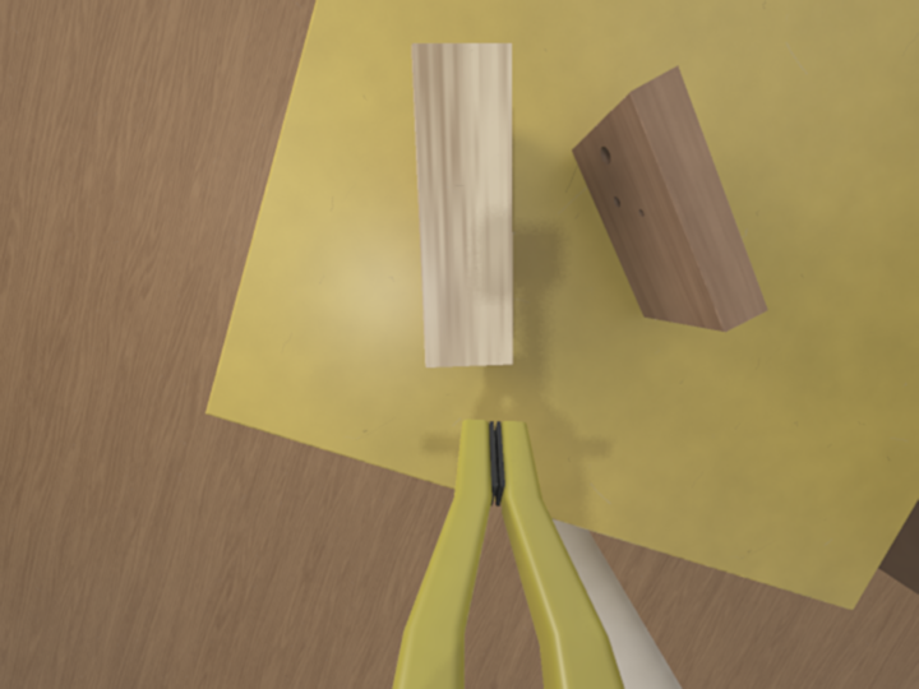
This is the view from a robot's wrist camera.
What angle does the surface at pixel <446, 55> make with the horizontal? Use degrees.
0°
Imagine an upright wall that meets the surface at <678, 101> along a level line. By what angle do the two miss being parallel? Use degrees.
90°
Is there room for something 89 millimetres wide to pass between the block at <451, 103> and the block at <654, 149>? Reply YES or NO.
NO
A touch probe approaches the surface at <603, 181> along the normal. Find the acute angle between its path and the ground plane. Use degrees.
0°
